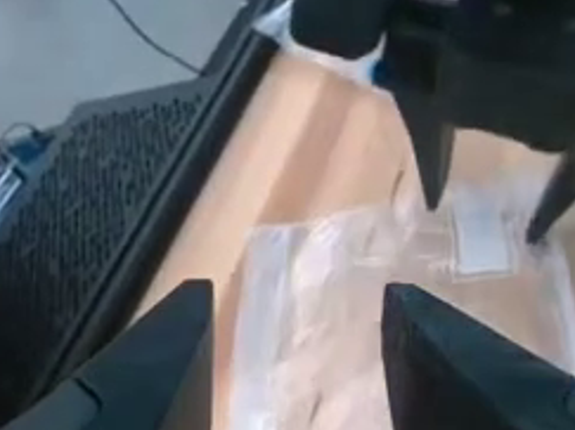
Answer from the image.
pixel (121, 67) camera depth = 2.392 metres
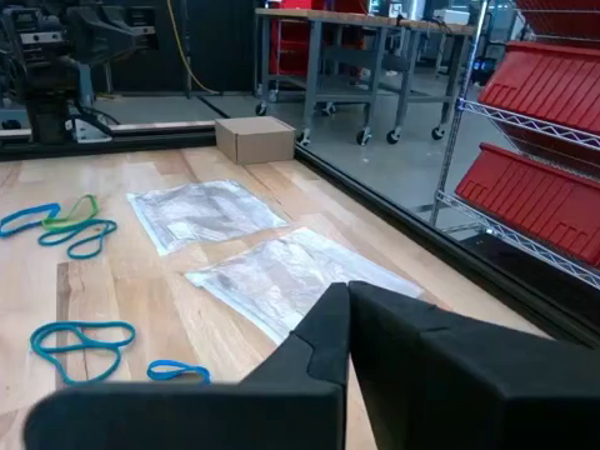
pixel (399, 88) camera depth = 3.676 metres
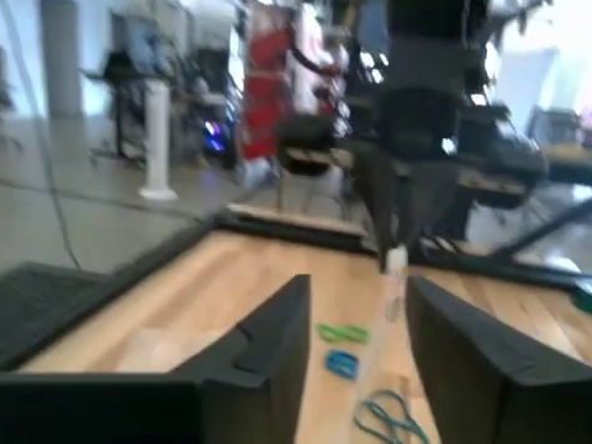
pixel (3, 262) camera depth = 2.151 metres
